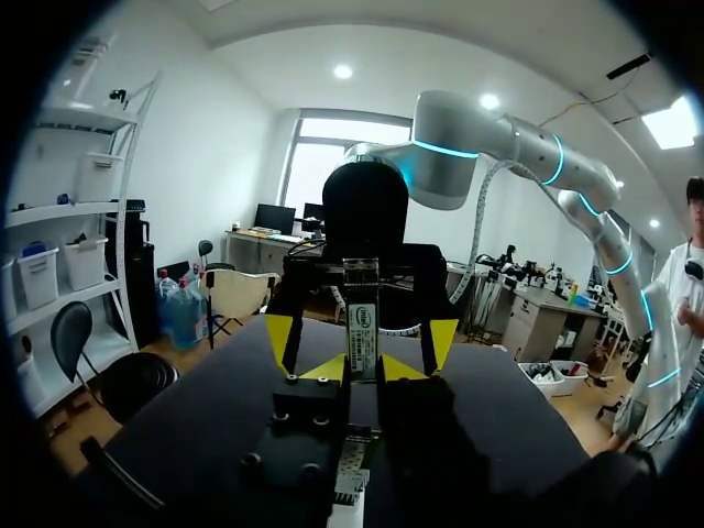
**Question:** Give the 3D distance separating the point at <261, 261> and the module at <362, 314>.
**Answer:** They're about 3.23 m apart.

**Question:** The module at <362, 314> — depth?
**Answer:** It's 0.11 m away.

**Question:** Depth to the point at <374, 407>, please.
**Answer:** It's 0.31 m away.

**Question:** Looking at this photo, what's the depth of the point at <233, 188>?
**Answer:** Somewhere near 2.39 m.

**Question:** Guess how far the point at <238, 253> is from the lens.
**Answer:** I'd say 2.68 m.

